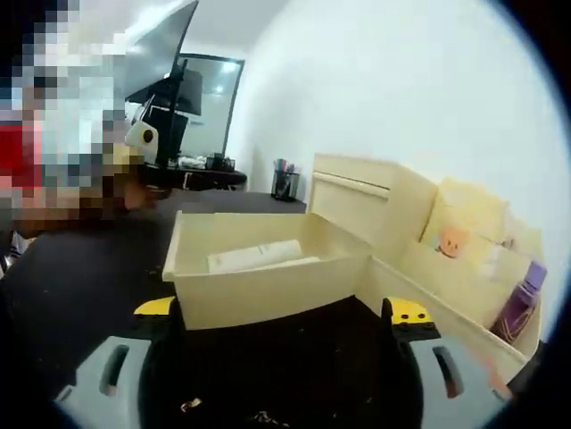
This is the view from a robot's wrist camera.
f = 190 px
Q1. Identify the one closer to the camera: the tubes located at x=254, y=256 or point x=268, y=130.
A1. tubes located at x=254, y=256

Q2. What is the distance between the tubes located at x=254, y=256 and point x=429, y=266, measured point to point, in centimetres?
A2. 20.3

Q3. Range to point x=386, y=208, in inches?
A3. 6.3

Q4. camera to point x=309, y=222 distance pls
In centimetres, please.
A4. 27.5

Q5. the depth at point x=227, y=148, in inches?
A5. 84.8

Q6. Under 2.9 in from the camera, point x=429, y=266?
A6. no

